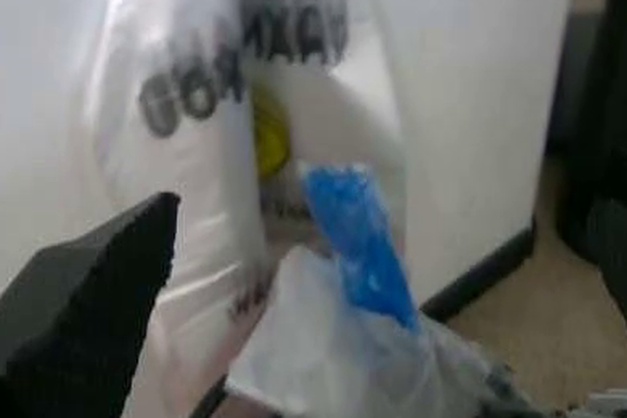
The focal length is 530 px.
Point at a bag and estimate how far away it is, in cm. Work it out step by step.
Position in the image: (168, 98)
Opposite edges: (87, 133), (252, 117)
Size in pixels = √((252 − 87)² + (133 − 117)²) = 166 px
Actual size ≈ 11.7 cm
Distance from the camera = focal length × actual size / size in pixels = 530 × 11.7 / 166 = 37.4 cm
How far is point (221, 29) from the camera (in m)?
0.370
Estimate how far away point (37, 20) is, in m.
0.328
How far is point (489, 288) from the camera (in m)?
0.857
